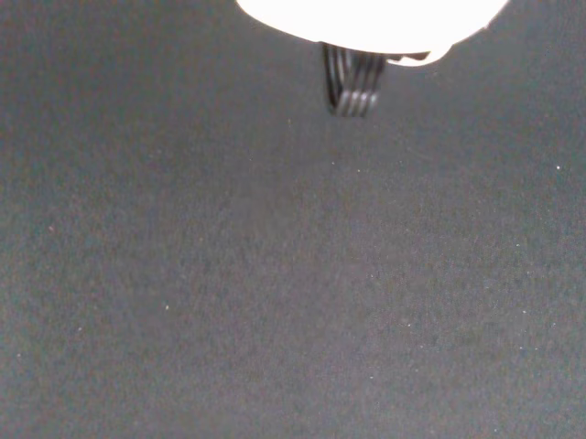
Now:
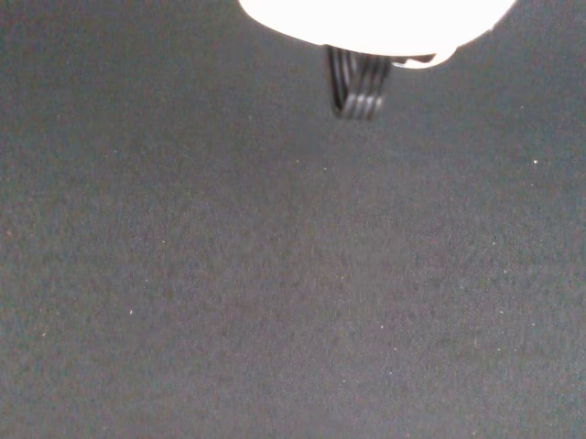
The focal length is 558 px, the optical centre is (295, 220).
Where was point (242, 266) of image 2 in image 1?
[276, 264]
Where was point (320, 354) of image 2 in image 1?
[348, 351]
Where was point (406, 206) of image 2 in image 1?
[436, 208]
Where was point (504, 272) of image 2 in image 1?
[528, 272]
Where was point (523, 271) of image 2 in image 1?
[545, 272]
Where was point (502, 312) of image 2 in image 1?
[524, 311]
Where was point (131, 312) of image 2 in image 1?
[167, 307]
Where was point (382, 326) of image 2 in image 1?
[409, 325]
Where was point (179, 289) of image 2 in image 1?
[215, 285]
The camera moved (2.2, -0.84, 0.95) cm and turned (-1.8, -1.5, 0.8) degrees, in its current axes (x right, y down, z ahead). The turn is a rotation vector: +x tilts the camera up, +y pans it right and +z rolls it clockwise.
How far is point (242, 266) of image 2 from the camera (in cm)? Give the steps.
Match in image 1: (276, 264)
Lens distortion: small
Corrected for the turn = (276, 264) rotated by (1.8, 1.5, -0.8) degrees = (291, 247)
Shift in x = 291 − 242 = 49 px
Pixels from centre = 291 − 295 = -4 px
Depth = (focal length × move right − pixels from centre × move ahead) / shift = (558 × 2.2 − (-4) × 0.95) / 49 = (1227.6 − (-3.8)) / 49 = 1231.4 / 49 = 25.1 cm
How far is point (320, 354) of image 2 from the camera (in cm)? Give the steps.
Match in image 1: (348, 351)
Lens distortion: small
Corrected for the turn = (348, 351) rotated by (1.8, 1.5, -0.8) degrees = (364, 332)
Shift in x = 364 − 320 = 44 px
Pixels from centre = 364 − 295 = 69 px
Depth = (focal length × move right − pixels from centre × move ahead) / shift = (558 × 2.2 − 69 × 0.95) / 44 = (1227.6 − 65.55) / 44 = 1162.05 / 44 = 26.4 cm
